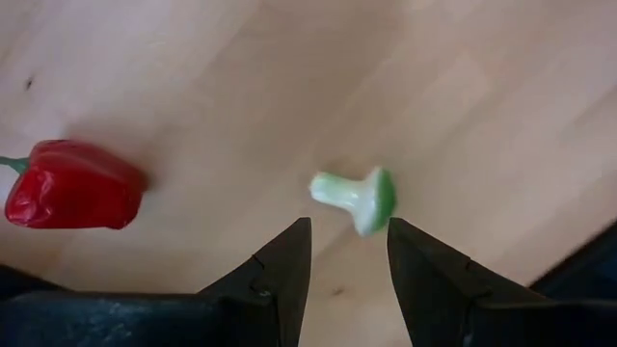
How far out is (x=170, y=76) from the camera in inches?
4.47

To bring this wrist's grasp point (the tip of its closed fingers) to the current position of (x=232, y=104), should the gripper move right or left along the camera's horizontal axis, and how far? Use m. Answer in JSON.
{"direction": "left", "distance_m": 0.041}

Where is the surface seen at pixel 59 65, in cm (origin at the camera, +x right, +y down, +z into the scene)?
(-8.6, -3.8, 10.5)

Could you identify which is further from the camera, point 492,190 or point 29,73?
point 492,190

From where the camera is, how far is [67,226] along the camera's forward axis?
0.350 feet

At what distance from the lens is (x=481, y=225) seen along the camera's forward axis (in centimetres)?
18.0

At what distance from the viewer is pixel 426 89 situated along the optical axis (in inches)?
5.29

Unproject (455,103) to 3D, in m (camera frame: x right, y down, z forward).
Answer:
(0.065, -0.033, 0.140)

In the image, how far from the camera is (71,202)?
4.03 inches

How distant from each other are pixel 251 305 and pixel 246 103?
0.320ft

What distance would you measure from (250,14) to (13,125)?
9.4 centimetres

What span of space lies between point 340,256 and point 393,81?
95 millimetres

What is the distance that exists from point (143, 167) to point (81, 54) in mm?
45

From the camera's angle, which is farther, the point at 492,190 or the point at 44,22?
the point at 492,190

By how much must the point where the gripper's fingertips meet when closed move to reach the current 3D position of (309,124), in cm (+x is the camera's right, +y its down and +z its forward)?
(-1.1, -4.1, 2.3)

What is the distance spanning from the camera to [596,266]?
0.693ft

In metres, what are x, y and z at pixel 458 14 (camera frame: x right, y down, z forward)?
(0.058, -0.064, 0.122)

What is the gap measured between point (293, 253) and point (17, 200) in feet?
0.301

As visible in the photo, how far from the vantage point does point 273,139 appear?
0.434ft

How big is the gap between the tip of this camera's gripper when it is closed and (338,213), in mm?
48

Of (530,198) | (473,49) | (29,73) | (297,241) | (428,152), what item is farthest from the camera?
(530,198)

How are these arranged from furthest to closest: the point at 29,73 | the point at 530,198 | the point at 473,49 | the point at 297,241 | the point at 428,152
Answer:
the point at 530,198
the point at 428,152
the point at 473,49
the point at 29,73
the point at 297,241

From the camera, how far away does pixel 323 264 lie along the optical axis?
6.76 inches

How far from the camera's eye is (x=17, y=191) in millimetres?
98

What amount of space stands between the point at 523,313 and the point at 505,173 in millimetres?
139

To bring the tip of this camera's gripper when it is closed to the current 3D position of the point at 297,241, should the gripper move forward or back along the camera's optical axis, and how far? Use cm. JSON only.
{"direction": "back", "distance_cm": 2.6}

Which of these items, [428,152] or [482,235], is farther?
[482,235]
